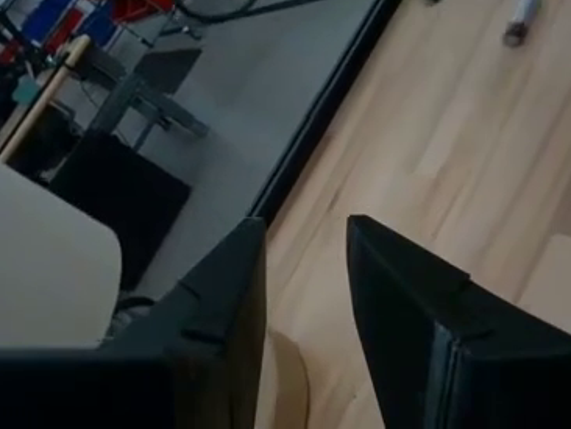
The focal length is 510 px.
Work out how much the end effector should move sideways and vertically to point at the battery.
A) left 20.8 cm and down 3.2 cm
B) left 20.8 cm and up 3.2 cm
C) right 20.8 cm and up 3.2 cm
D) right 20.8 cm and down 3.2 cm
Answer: C
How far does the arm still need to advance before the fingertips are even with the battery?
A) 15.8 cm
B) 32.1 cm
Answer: B
